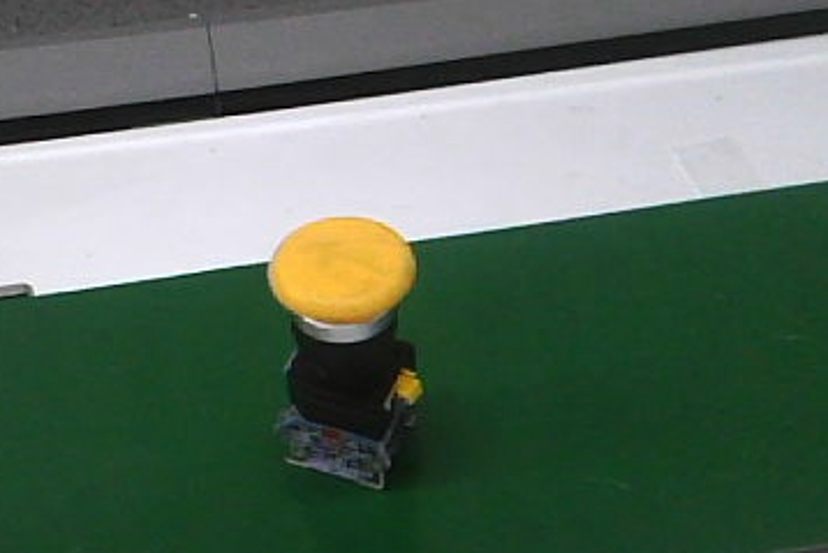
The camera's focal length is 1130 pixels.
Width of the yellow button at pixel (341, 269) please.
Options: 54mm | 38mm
38mm
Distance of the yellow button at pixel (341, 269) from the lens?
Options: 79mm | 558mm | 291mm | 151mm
291mm
